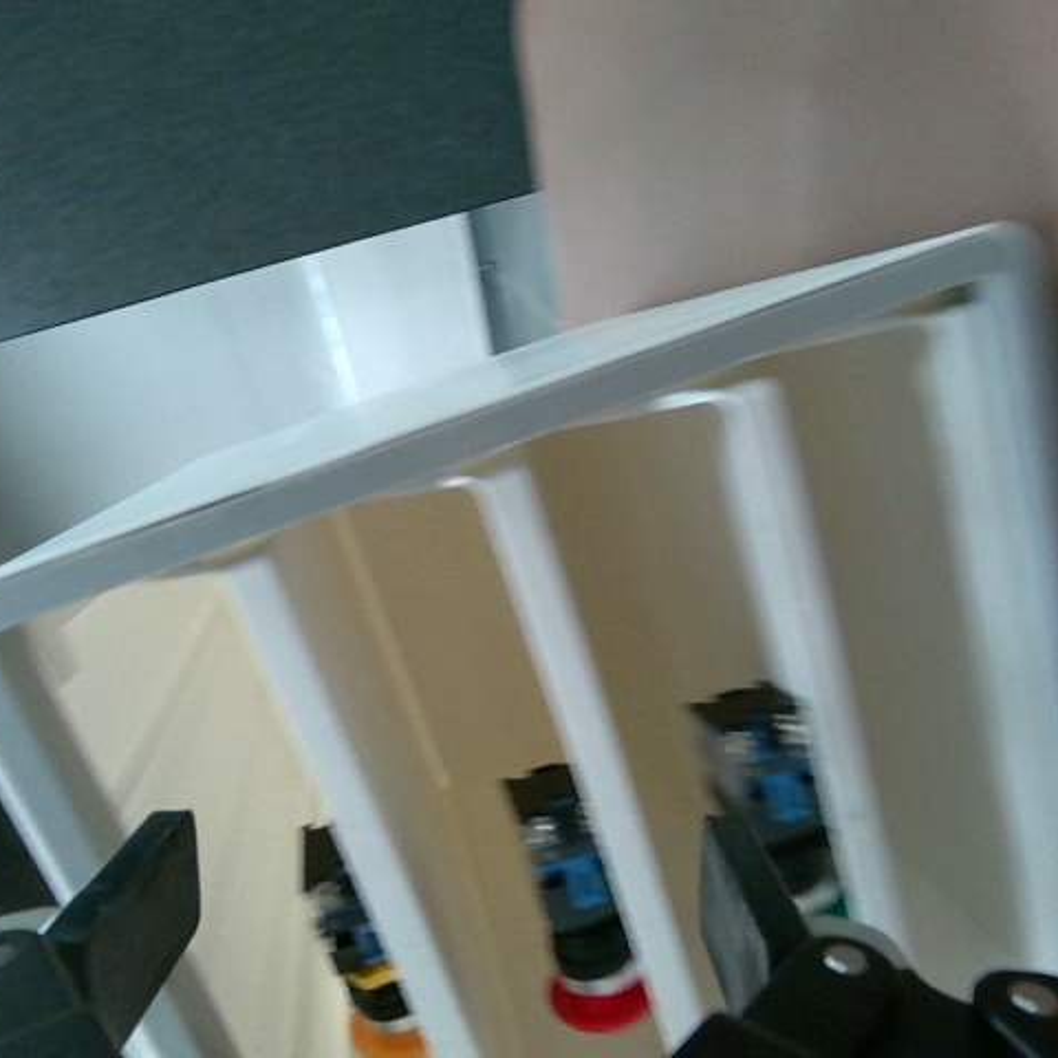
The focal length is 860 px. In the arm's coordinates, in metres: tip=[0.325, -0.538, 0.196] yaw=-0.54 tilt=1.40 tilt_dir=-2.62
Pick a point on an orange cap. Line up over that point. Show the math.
Orange cap: pixel (369, 995)
Spot straight below the gripper: right of the picture
Offset right in the picture ≈ 0.016 m (as if seen from straight overhead; perspective puts the point's pixel left of the landing spot)
Offset up in the picture ≈ -0.138 m
Picture right, in the arm's axes = (cos(yaw), sin(yaw)) = (cos(-0.54), sin(-0.54)) = (0.858, -0.514)
Picture up, in the arm's axes = (-sin(yaw), cos(yaw)) = (0.514, 0.858)
Move = offset right × picture right + offset up × picture up = 0.016 × (0.858, -0.514) + (-0.138) × (0.514, 0.858) = (-0.057, -0.127) m
Target = tip + move = (0.325, -0.538) + (-0.057, -0.127) = (0.268, -0.665) m
Distance to move = √((-0.057)² + (-0.127)²) = 0.139 m
Already lined up (within 0.02 m)? 0.139 ≥ 0.02, so no
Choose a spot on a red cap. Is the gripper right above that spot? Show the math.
Red cap: pixel (589, 990)
Spot straight below the gripper: right of the picture
Offset right in the picture ≈ 0.039 m (as if seen from straight overhead; perspective puts the point's pixel left of the landing spot)
Offset up in the picture ≈ -0.126 m
Picture right, in the arm's axes = (cos(yaw), sin(yaw)) = (cos(-0.54), sin(-0.54)) = (0.858, -0.514)
Picture up, in the arm's axes = (-sin(yaw), cos(yaw)) = (0.514, 0.858)
Move = offset right × picture right + offset up × picture up = 0.039 × (0.858, -0.514) + (-0.126) × (0.514, 0.858) = (-0.031, -0.128) m
Target = tip + move = (0.325, -0.538) + (-0.031, -0.128) = (0.294, -0.666) m
Distance to move = √((-0.031)² + (-0.128)²) = 0.132 m
Lined up (within 0.02 m)? 0.132 ≥ 0.02, so no
